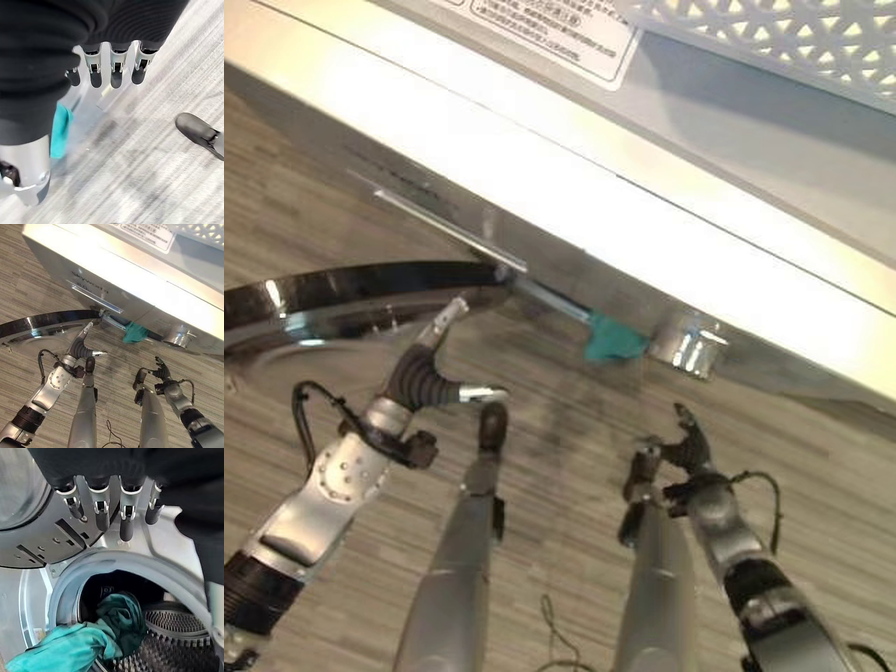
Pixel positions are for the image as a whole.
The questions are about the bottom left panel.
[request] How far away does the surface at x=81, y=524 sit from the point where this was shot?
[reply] 20.2 cm
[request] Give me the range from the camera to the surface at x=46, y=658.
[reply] 34.4 cm
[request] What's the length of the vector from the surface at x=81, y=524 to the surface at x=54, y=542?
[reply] 5.5 cm
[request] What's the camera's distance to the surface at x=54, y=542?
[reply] 23.2 cm
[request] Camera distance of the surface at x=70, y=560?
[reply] 29.4 cm
